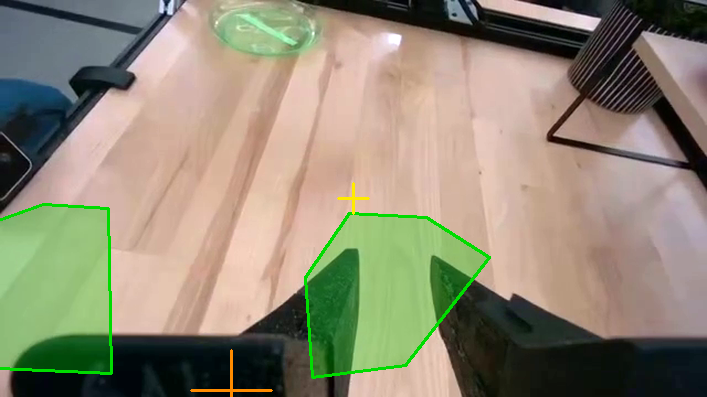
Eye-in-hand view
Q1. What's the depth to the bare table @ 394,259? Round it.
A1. Somewhere near 0.32 metres.

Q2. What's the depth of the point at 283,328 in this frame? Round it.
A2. That's 0.06 metres.

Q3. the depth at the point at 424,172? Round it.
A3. Roughly 0.38 metres.

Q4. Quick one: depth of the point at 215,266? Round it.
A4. Depth: 0.29 metres.

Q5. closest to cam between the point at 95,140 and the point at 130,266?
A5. Going with the point at 130,266.

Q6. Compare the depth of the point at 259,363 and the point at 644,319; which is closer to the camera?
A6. The point at 259,363 is nearer the lens.

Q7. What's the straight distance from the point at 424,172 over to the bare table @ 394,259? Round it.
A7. Best guess: 0.11 metres.

